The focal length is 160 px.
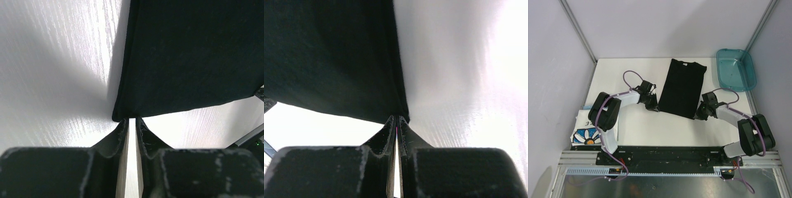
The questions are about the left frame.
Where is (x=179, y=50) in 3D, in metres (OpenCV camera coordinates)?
(0.039, -0.040, 0.131)

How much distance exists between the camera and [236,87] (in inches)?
8.34

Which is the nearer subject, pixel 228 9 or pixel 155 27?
pixel 155 27

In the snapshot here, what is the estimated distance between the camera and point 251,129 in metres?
0.40

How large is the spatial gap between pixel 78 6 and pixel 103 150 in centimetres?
7.6

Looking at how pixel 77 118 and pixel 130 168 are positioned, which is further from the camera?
pixel 130 168

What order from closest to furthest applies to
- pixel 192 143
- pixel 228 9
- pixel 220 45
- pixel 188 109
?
1. pixel 228 9
2. pixel 220 45
3. pixel 188 109
4. pixel 192 143

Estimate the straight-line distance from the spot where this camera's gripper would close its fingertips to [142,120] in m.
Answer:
0.02

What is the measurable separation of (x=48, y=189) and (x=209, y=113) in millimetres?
237

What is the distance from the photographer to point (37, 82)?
0.314 feet

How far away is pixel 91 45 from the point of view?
10.0cm

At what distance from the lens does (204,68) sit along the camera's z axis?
0.16m

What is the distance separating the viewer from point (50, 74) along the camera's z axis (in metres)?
0.10

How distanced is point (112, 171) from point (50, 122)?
0.265 ft

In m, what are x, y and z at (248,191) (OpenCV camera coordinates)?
(0.021, 0.017, 0.029)

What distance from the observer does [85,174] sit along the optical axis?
3.3 cm

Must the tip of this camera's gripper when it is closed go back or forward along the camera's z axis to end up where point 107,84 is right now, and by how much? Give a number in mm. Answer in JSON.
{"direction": "back", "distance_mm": 28}

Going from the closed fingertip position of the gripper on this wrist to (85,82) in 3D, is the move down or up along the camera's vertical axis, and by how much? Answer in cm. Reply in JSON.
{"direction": "up", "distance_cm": 3.0}

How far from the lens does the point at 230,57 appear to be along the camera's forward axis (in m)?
0.17

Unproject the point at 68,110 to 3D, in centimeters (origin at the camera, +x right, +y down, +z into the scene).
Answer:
(-4.6, 0.8, 11.6)

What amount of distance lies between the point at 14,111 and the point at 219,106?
24.0 centimetres

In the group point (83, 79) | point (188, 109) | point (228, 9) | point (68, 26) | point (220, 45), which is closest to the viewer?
point (68, 26)

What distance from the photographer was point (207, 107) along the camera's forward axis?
215mm

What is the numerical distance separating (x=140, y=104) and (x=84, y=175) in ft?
0.37

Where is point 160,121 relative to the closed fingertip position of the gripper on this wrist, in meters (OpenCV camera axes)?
(0.034, 0.008, 0.030)

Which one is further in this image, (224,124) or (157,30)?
(224,124)

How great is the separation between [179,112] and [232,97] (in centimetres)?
9.5
